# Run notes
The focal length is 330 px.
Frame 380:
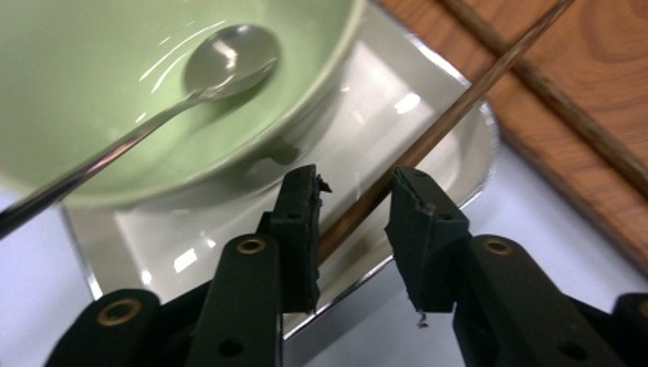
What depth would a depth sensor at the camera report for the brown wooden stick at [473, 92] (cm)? 11.8 centimeters
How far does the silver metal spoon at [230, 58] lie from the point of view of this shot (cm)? 14.0 centimeters
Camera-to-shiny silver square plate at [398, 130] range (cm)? 13.5 centimeters
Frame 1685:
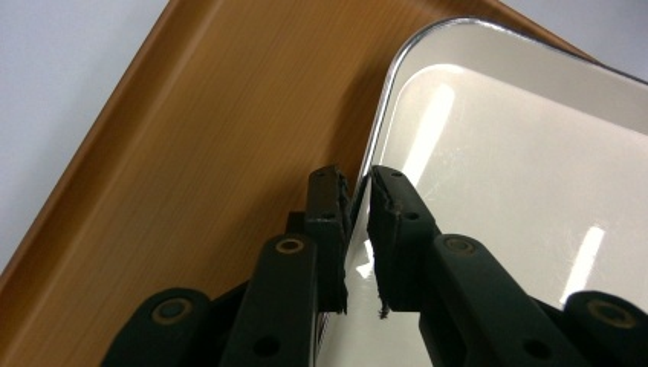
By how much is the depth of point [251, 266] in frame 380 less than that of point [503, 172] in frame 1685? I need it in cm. 6.7 centimeters
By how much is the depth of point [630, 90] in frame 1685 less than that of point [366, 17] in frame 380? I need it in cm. 3.8 centimeters
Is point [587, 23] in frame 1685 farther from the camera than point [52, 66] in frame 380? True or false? True
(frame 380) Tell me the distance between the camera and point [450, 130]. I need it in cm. 12.7 centimeters
